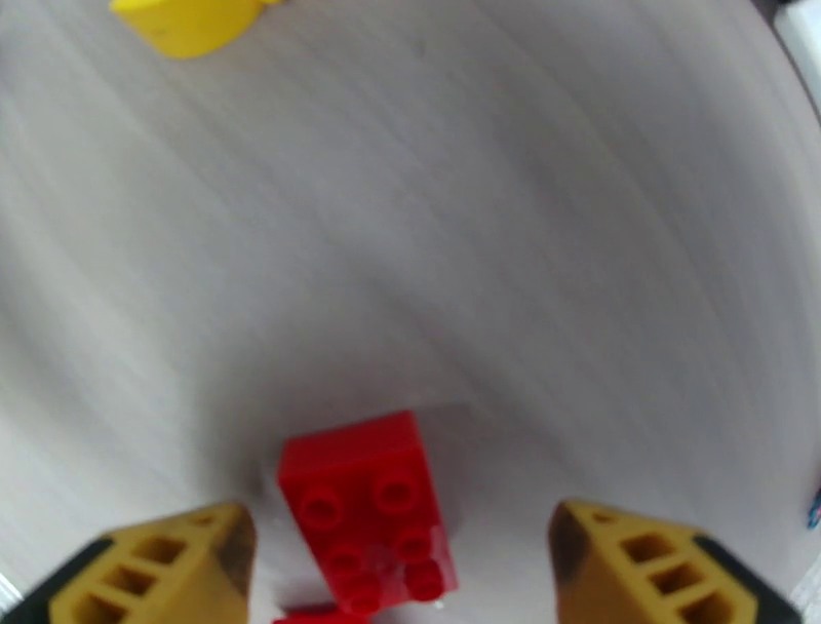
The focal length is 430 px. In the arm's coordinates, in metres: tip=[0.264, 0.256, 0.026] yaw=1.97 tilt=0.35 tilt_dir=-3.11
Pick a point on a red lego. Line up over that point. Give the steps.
Red lego: pixel (357, 489)
Spot straight below the gripper: (415, 528)
Offset right in the image ≈ -0.013 m
Offset up in the image ≈ 0.014 m
Image right, in the arm's axes = (cos(yaw), sin(yaw)) = (cos(1.97), sin(1.97)) = (-0.389, 0.921)
Image up, in the arm's axes = (-sin(yaw), cos(yaw)) = (-0.921, -0.389)
Move = offset right × image right + offset up × image up = -0.013 × (-0.389, 0.921) + 0.014 × (-0.921, -0.389) = (-0.008, -0.017) m
Goal = tip + move = (0.264, 0.256) + (-0.008, -0.017) = (0.256, 0.239) m
Length of the move = √((-0.008)² + (-0.017)²) = 0.019 m
Lined up already (within 0.02 m)? 0.019 < 0.02, so yes
